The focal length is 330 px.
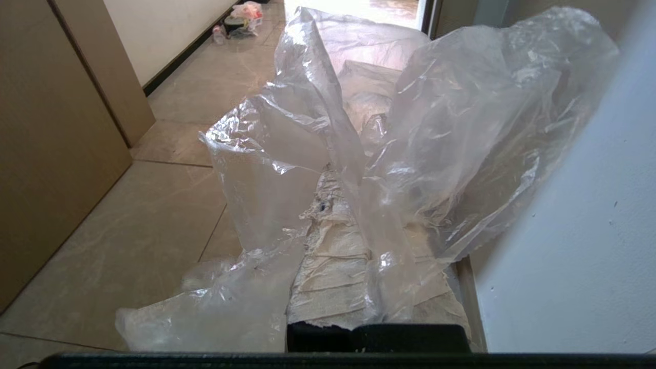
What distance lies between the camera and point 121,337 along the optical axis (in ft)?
2.42

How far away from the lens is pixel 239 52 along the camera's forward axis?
1834mm

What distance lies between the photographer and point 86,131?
37.84 inches

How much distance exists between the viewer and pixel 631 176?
34.5cm

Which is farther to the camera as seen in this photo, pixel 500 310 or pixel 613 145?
pixel 500 310

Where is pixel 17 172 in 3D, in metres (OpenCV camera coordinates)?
(-0.729, -0.028, 0.777)

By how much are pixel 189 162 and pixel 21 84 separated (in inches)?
18.84

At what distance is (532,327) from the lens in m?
0.50

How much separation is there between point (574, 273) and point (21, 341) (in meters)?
1.06

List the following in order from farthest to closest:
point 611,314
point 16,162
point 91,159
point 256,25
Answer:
1. point 256,25
2. point 91,159
3. point 16,162
4. point 611,314

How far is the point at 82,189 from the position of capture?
0.96 m

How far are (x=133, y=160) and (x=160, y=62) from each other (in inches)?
26.27

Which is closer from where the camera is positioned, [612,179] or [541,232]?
[612,179]

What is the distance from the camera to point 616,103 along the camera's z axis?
0.37 metres

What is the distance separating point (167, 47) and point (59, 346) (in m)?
1.39

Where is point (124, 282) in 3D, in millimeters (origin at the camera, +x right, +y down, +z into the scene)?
(-512, 247, 830)

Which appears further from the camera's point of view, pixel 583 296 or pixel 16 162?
pixel 16 162

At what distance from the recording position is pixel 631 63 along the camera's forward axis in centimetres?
35.6

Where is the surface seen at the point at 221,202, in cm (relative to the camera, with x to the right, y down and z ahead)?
(-32.9, 5.5, 102.8)

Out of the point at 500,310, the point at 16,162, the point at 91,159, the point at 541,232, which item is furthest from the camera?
the point at 91,159

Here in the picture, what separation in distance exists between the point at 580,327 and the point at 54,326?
1005 millimetres

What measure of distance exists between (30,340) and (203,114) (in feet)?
3.04

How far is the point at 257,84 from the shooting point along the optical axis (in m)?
1.58
